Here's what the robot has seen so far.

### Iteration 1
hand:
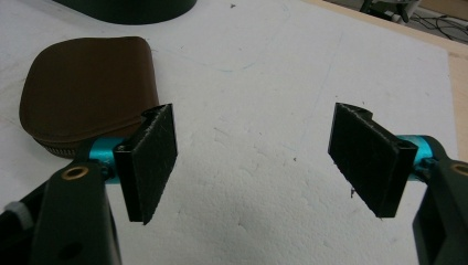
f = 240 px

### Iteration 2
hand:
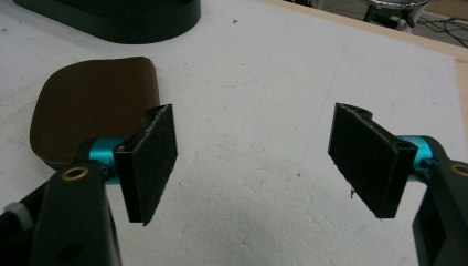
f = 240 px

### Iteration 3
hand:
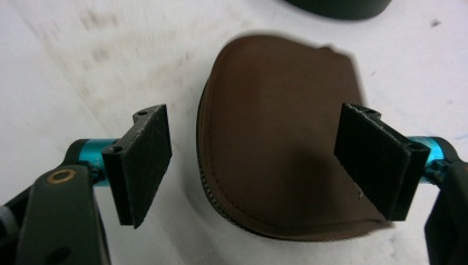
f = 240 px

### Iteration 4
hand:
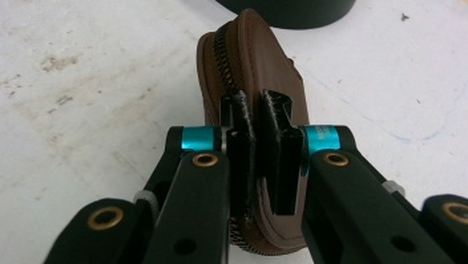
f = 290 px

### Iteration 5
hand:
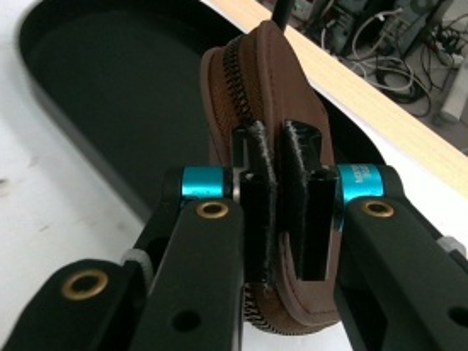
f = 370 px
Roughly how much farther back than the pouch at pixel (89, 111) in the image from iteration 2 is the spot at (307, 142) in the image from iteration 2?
2.7 cm.
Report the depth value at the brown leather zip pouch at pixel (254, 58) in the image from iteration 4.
11.7 cm.
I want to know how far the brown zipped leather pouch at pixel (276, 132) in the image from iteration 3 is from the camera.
9.7 cm.
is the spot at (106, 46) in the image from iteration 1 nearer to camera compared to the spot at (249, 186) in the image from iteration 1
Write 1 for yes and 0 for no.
0
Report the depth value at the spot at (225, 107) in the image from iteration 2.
21.8 cm.
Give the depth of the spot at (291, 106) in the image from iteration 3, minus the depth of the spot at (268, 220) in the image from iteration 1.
-4.6 cm.
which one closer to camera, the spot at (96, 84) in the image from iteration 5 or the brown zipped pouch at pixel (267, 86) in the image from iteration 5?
The brown zipped pouch at pixel (267, 86) in the image from iteration 5.
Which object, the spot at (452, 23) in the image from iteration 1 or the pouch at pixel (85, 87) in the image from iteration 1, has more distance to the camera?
The spot at (452, 23) in the image from iteration 1.
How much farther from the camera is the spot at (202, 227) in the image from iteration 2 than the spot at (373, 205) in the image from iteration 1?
6.5 cm.
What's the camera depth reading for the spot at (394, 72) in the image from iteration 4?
22.6 cm.
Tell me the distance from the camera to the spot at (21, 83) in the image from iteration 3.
12.8 cm.
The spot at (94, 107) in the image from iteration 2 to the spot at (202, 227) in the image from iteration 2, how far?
11.4 cm.
